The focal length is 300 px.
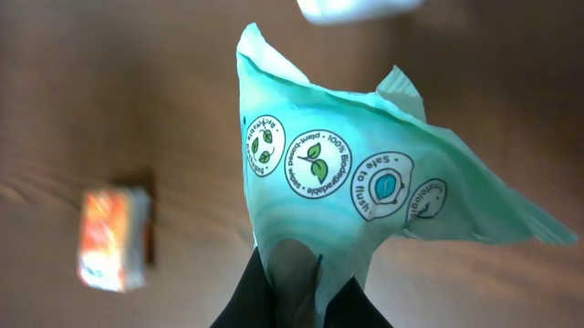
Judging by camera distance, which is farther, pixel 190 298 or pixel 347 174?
pixel 190 298

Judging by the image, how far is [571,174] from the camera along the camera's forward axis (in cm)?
18.0

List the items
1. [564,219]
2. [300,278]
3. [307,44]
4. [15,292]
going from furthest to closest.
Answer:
[15,292], [307,44], [564,219], [300,278]

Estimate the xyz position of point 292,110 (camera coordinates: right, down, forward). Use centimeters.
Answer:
(0.1, -1.3, 7.4)

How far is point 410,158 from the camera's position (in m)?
0.07

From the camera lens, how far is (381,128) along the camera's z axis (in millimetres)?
70

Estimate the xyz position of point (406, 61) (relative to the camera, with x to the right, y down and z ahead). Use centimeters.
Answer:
(8.4, -7.3, 21.1)

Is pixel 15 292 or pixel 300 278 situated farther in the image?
pixel 15 292

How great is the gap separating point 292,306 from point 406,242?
0.534 ft

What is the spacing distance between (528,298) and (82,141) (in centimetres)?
37.9

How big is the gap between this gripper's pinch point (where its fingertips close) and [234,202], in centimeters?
14.9

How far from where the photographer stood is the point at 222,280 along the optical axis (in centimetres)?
23.5

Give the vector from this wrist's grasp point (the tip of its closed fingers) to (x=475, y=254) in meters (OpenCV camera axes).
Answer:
(0.121, 0.025, 0.095)

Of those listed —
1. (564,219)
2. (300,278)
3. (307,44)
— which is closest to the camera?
(300,278)

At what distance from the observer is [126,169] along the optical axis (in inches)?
10.58

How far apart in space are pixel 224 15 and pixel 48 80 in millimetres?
205

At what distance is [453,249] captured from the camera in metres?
0.19

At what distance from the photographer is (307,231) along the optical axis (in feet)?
0.21

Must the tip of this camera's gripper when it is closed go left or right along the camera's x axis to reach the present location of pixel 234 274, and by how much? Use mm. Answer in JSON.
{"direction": "left", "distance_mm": 43}

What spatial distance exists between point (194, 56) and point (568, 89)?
0.895 feet

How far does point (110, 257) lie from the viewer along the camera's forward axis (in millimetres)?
222

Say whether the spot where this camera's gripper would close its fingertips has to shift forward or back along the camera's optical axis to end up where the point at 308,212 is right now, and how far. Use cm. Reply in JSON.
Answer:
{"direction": "back", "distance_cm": 2.9}

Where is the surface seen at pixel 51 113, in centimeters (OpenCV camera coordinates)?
(-24.4, -5.1, 30.0)

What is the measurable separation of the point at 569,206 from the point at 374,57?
0.15 meters

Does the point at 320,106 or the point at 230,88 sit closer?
the point at 320,106

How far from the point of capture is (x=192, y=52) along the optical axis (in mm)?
260

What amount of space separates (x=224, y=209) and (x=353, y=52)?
15.8 centimetres
